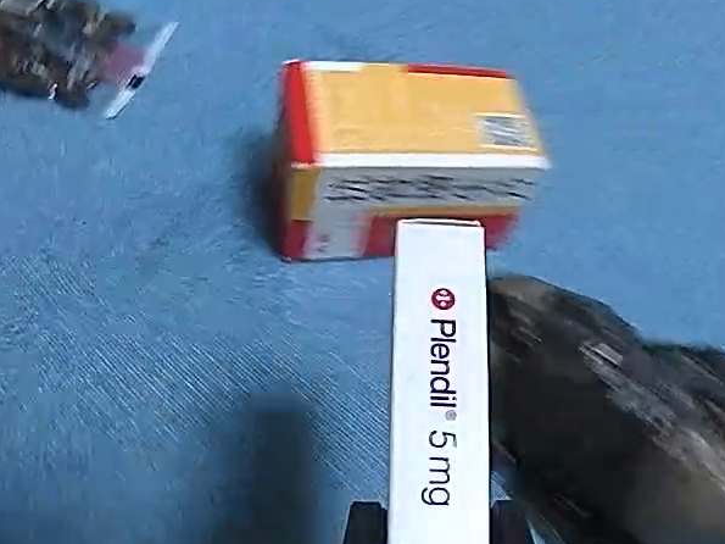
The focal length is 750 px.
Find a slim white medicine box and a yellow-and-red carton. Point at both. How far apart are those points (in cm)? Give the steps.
Slim white medicine box: pixel (438, 472), depth ≈ 10.9 cm
Yellow-and-red carton: pixel (405, 155), depth ≈ 22.4 cm
Gap across the image ≈ 7.5 cm
Depth gap = 22.4 - 10.9 = 11.5 cm
Straight-line distance = sqrt(gap across the image^2 + depth gap^2) = sqrt(7.5^2 + 11.5^2) = 13.7 cm
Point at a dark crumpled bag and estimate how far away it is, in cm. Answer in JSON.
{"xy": [624, 436], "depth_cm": 19.8}
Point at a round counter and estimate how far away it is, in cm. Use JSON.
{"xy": [63, 472], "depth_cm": 19.8}
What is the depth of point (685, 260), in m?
0.291
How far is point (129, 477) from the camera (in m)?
0.203
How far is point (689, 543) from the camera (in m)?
0.203
